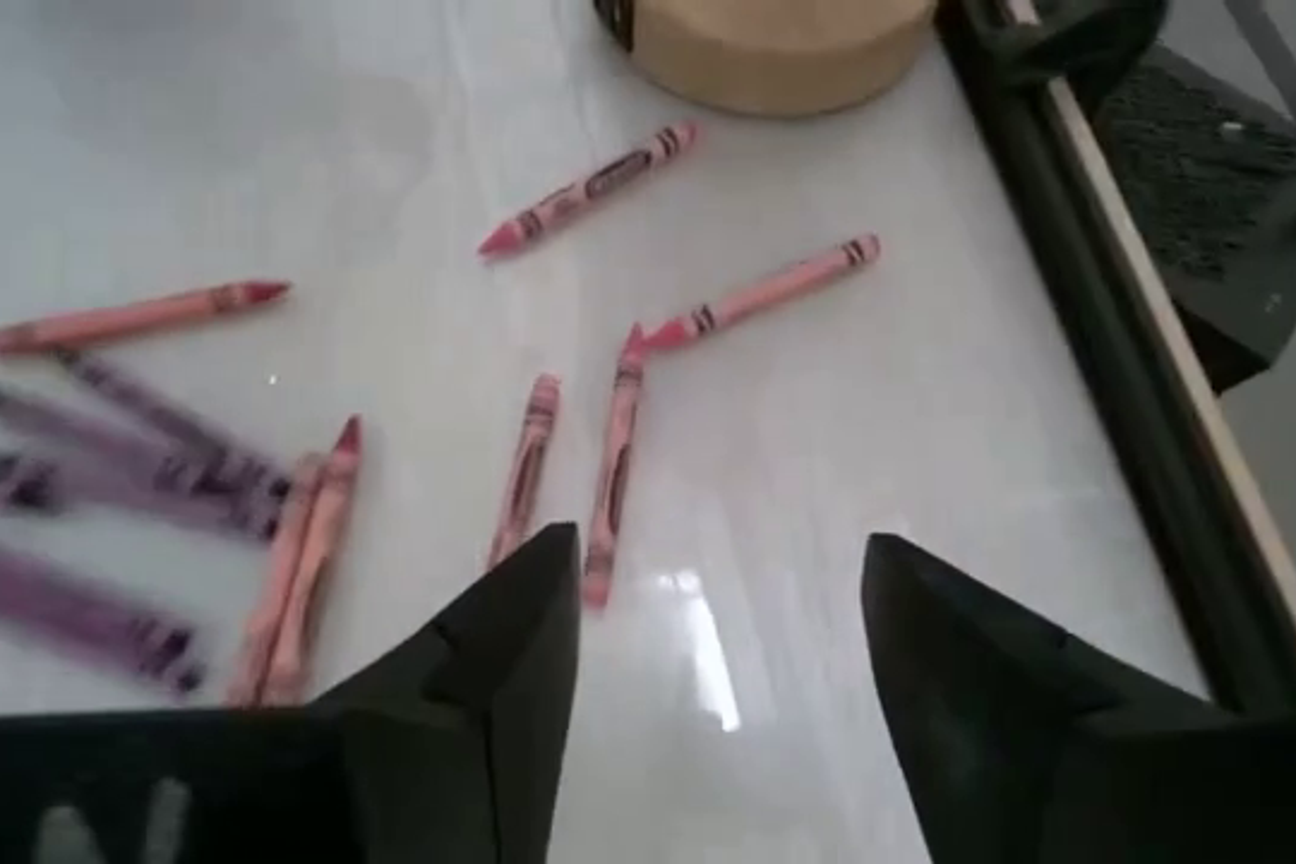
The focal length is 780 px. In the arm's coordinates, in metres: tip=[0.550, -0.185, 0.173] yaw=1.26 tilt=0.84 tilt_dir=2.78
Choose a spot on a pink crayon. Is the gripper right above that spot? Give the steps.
Pink crayon: at (574, 200)
Where the gripper would land: (661, 704)
Error right in the picture ≈ -0.033 m
Error up in the picture ≈ 0.168 m
Picture right, in the arm's axes = (cos(yaw), sin(yaw)) = (cos(1.26), sin(1.26)) = (0.306, 0.952)
Picture up, in the arm's axes = (-sin(yaw), cos(yaw)) = (-0.952, 0.306)
Move = error right × picture right + error up × picture up = -0.033 × (0.306, 0.952) + 0.168 × (-0.952, 0.306) = (-0.170, 0.020) m
Target = tip + move = (0.550, -0.185) + (-0.170, 0.020) = (0.380, -0.165) m
Length of the move = √((-0.170)² + 0.020²) = 0.171 m
Lined up (within 0.02 m)? 0.171 ≥ 0.02, so no
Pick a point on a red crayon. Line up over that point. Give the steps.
Red crayon: at (99, 325)
Where the gripper would land: (661, 704)
Error right in the picture ≈ -0.181 m
Error up in the picture ≈ 0.109 m
Picture right, in the arm's axes = (cos(yaw), sin(yaw)) = (cos(1.26), sin(1.26)) = (0.306, 0.952)
Picture up, in the arm's axes = (-sin(yaw), cos(yaw)) = (-0.952, 0.306)
Move = error right × picture right + error up × picture up = -0.181 × (0.306, 0.952) + 0.109 × (-0.952, 0.306) = (-0.159, -0.139) m
Target = tip + move = (0.550, -0.185) + (-0.159, -0.139) = (0.391, -0.324) m
Length of the move = √((-0.159)² + (-0.139)²) = 0.211 m
Lined up before the move (within 0.02 m)? 0.211 ≥ 0.02, so no
